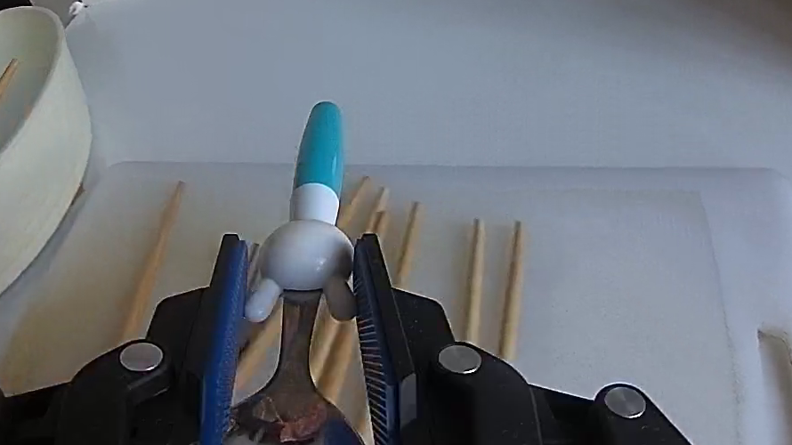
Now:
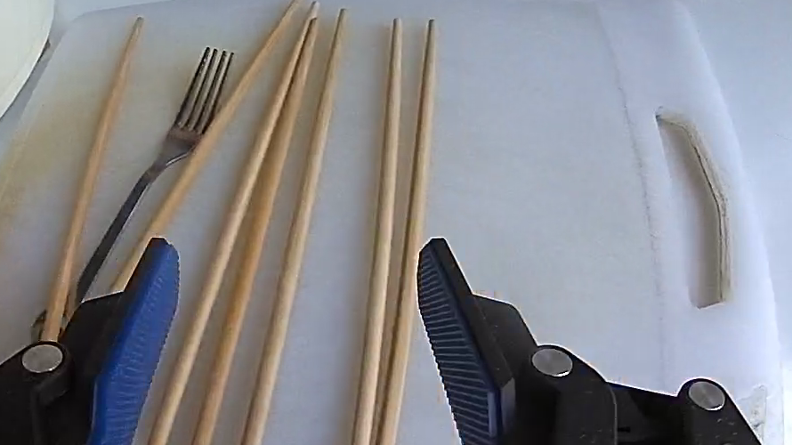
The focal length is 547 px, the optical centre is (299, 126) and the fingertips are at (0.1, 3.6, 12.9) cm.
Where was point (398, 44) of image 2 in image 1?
[479, 251]
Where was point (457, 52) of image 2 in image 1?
[543, 259]
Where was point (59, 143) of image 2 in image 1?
[81, 322]
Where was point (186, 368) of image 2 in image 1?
out of view
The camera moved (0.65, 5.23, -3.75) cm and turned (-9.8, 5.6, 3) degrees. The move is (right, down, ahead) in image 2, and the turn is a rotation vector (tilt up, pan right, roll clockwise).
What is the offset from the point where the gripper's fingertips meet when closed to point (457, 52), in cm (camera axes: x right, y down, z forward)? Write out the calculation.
Match in image 1: (543, 259)
Lens distortion: too large to triangulate
Depth: about 26.5 cm
Right of the camera: about 8.0 cm
Down from the camera: about -3.8 cm
Offset = (right, down, depth) - fingertips = (8.0, -3.8, 26.5) - (0.1, 3.6, 12.9) = (7.9, -7.4, 13.6) cm
Between the fingers? no
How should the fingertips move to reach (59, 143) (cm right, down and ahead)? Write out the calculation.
Match in image 1: (81, 322)
Lens distortion: too large to triangulate
Depth: about 28.8 cm
Right of the camera: about -13.6 cm
Down from the camera: about 0.9 cm
Offset = (right, down, depth) - fingertips = (-13.6, 0.9, 28.8) - (0.1, 3.6, 12.9) = (-13.7, -2.7, 15.9) cm
Between the fingers? no
